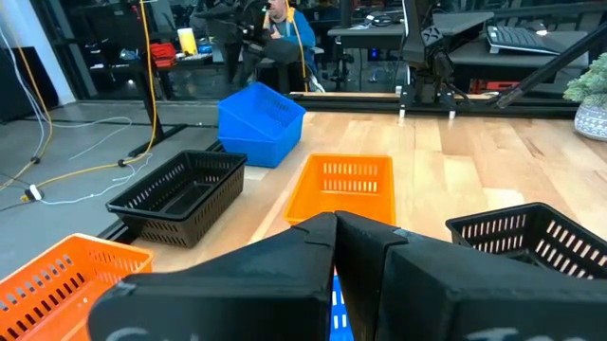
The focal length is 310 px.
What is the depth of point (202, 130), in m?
2.755
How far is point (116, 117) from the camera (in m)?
3.242
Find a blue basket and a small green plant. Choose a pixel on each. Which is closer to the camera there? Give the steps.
Blue basket: pixel (260, 115), depth: about 61.8 cm
Small green plant: pixel (586, 88), depth: about 51.4 cm
Compare the depths: 51.4 < 61.8
Closer to the camera: small green plant
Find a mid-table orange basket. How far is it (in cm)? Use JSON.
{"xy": [346, 181], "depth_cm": 45.0}
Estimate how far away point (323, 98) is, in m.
0.830
